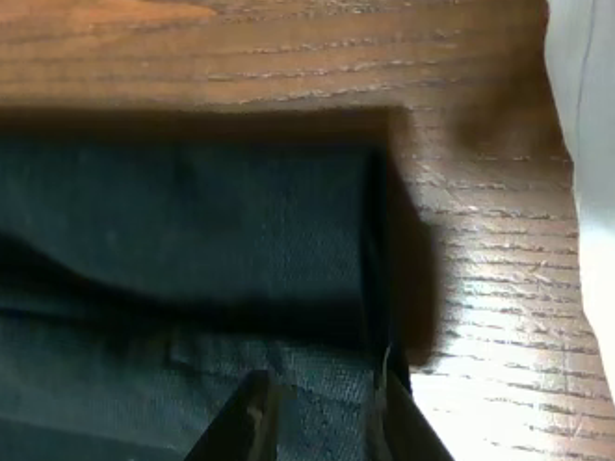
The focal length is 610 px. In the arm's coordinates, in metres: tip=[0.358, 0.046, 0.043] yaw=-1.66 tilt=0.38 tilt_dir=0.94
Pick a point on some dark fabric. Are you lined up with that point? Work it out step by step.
Dark fabric: pixel (19, 298)
Spot straight below the gripper: (390, 299)
Error right in the picture ≈ -0.107 m
Error up in the picture ≈ -0.014 m
Picture right, in the arm's axes = (cos(yaw), sin(yaw)) = (cos(-1.66), sin(-1.66)) = (-0.089, -0.996)
Picture up, in the arm's axes = (-sin(yaw), cos(yaw)) = (0.996, -0.089)
Move = error right × picture right + error up × picture up = -0.107 × (-0.089, -0.996) + (-0.014) × (0.996, -0.089) = (-0.004, 0.108) m
Target = tip + move = (0.358, 0.046) + (-0.004, 0.108) = (0.354, 0.154) m
Length of the move = √((-0.004)² + 0.108²) = 0.108 m
Lined up (within 0.02 m)? 0.108 ≥ 0.02, so no
